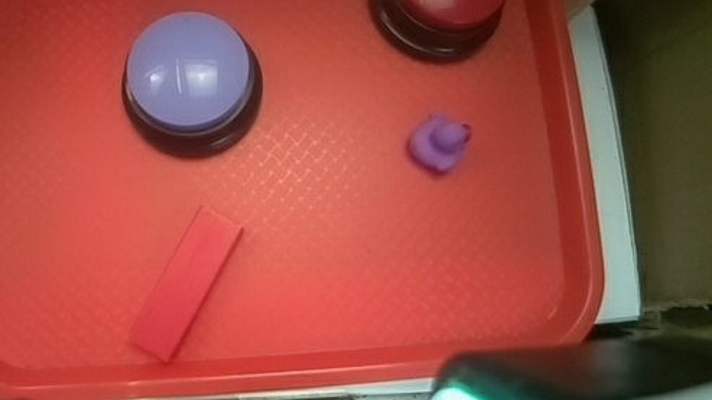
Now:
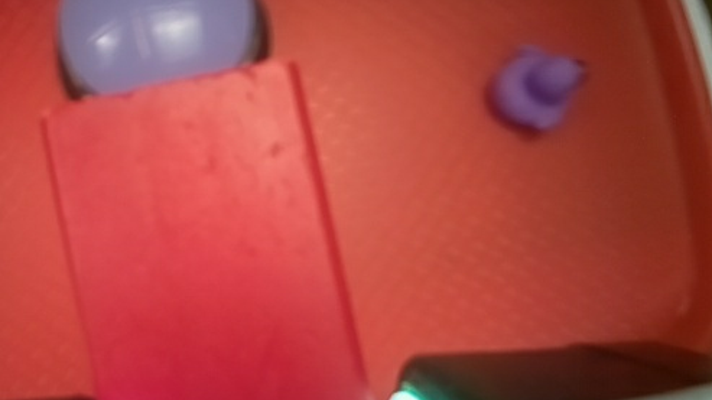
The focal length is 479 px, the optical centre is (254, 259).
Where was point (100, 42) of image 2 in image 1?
[152, 78]
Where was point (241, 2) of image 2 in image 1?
[244, 64]
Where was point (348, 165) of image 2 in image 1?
[306, 179]
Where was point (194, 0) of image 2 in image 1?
[214, 60]
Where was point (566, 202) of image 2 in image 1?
[460, 223]
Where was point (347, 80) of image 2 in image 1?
[312, 122]
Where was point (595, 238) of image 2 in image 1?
[480, 252]
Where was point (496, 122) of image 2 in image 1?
[413, 162]
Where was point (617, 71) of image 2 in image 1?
[511, 136]
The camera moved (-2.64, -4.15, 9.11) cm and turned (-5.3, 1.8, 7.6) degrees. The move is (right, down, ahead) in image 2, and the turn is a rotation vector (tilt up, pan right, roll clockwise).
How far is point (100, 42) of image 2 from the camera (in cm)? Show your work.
In image 1: (152, 78)
Lens distortion: small
Without the rotation = (152, 78) rotated by (5.3, -1.8, -7.6) degrees = (105, 41)
Shift in x = 105 - 100 = 5 px, too small to triangulate
Depth by eye: about 17.2 cm
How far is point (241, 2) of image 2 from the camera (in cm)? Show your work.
In image 1: (244, 64)
Lens distortion: small
Without the rotation = (244, 64) rotated by (5.3, -1.8, -7.6) degrees = (198, 14)
Shift in x = 198 - 241 = -43 px
Pixels from centre = 198 - 254 = -56 px
Depth = (focal length * move right - pixels from centre * move ahead) / shift = (479 * (-2.64) - (-56) * 9.11) / (-43) = (-1264.56 - (-510.16)) / (-43) = -754.4 / (-43) = 17.5 cm
